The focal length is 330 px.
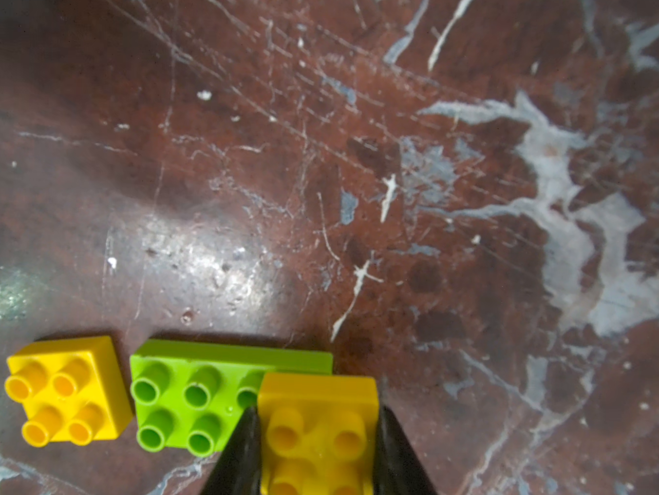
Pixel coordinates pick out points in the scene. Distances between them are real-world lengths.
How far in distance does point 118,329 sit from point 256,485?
0.07 metres

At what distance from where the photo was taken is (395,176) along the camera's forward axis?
0.09 m

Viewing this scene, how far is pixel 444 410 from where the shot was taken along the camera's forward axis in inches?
4.40

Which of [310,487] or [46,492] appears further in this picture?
[46,492]

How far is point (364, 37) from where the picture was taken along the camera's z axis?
83mm

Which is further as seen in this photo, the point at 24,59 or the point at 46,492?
the point at 46,492

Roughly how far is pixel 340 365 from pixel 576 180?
0.08 metres

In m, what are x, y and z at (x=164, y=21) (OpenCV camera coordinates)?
(-0.045, -0.057, 0.084)

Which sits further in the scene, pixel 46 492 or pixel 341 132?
pixel 46 492

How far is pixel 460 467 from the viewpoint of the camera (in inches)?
4.63

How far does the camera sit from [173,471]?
12.6cm

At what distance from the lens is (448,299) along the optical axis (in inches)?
3.98

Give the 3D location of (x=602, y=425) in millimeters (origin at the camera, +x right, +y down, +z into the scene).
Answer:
(86, 52, 110)

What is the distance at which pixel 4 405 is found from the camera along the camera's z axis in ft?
0.40

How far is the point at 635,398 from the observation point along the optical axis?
10.6 centimetres

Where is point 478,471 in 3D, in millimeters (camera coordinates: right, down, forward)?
(51, 71, 117)

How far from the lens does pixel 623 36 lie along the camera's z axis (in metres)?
0.08

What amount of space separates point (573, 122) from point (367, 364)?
8.6 centimetres

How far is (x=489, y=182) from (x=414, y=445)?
0.08 m

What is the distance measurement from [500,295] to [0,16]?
162 mm

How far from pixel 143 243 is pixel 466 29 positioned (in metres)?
0.11
